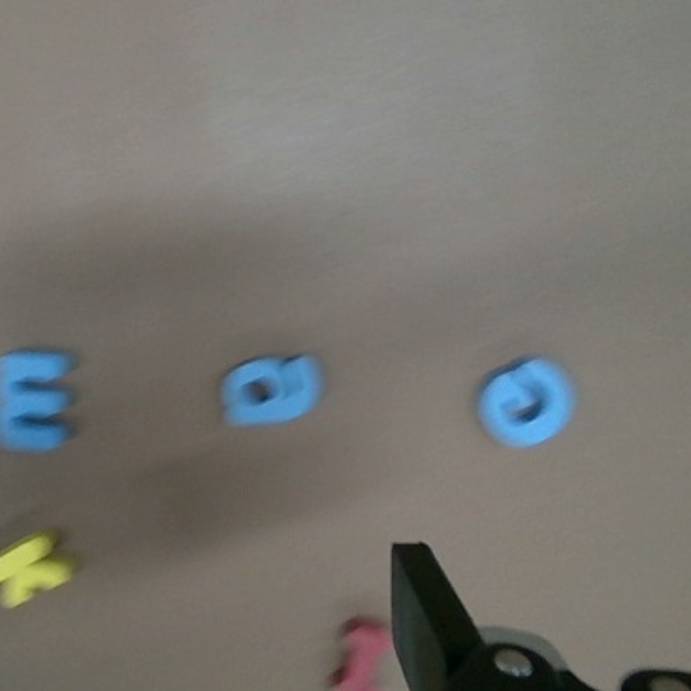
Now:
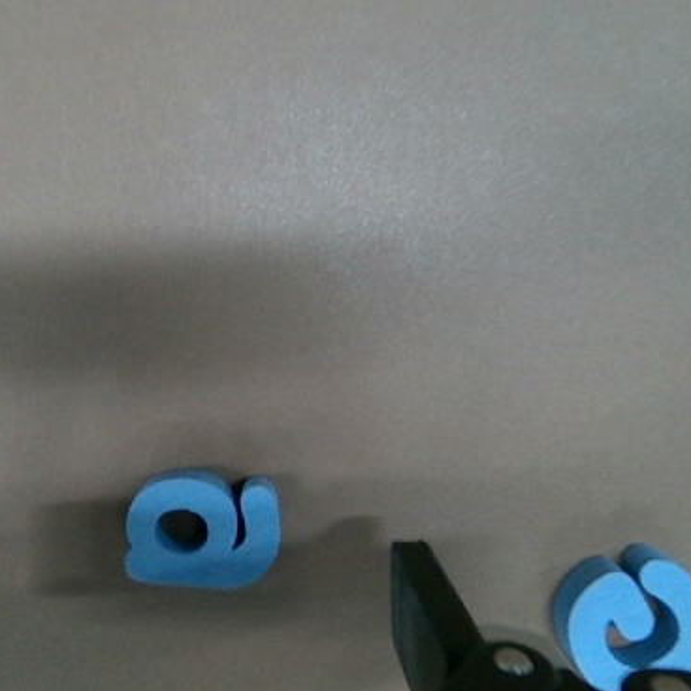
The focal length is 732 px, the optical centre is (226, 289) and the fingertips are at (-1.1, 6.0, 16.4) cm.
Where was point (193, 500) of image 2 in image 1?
[262, 373]
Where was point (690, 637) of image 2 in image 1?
[552, 399]
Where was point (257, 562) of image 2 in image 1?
[304, 401]
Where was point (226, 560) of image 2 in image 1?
[287, 403]
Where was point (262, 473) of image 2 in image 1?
[300, 352]
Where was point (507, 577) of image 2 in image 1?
[446, 384]
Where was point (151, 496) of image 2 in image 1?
[237, 375]
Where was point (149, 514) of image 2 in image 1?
[236, 386]
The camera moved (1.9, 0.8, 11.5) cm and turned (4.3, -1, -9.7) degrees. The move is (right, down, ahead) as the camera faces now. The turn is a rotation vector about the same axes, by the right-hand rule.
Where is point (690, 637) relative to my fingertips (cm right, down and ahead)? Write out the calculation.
In image 1: (552, 399)
Lens distortion: small
Without the rotation = (552, 399) rotated by (-4.3, 1, 9.7) degrees = (545, 513)
Parallax in x = 545 - 690 = -145 px
Pixels from centre = 545 - 226 = 319 px
Depth = (focal length × move right - pixels from centre × move ahead) / parallax = (732 × 1.9 - 319 × 11.5) / (-145) = (1390.8 - 3668.5) / (-145) = -2277.7 / (-145) = 15.7 cm
Right of the camera ≈ 10.1 cm
Down from the camera ≈ 7.6 cm
From the fingertips = (right, down, depth) - fingertips = (10.1, 7.6, 15.7) - (-1.1, 6.0, 16.4) = (11.2, 1.6, -0.7) cm
Between the fingers? no
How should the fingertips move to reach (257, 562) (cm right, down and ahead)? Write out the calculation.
In image 1: (304, 401)
Lens distortion: small
Without the rotation = (304, 401) rotated by (-4.3, 1, 9.7) degrees = (293, 471)
Parallax in y = 471 - 562 = -91 px
Pixels from centre = 471 - 289 = 182 px
Depth = (focal length × move down - pixels from centre × move ahead) / parallax = (732 × 0.8 - 182 × 11.5) / (-91) = (585.6 - 2093) / (-91) = -1507.4 / (-91) = 16.6 cm
Right of the camera = (x - centre x) × depth / focal length = (257 - 226) × 16.6 / 732 = 0.7 cm
Down from the camera = (y - centre y) × depth / focal length = (562 - 289) × 16.6 / 732 = 6.2 cm
From the fingertips = (right, down, depth) - fingertips = (0.7, 6.2, 16.6) - (-1.1, 6.0, 16.4) = (1.8, 0.2, 0.2) cm
Between the fingers? yes
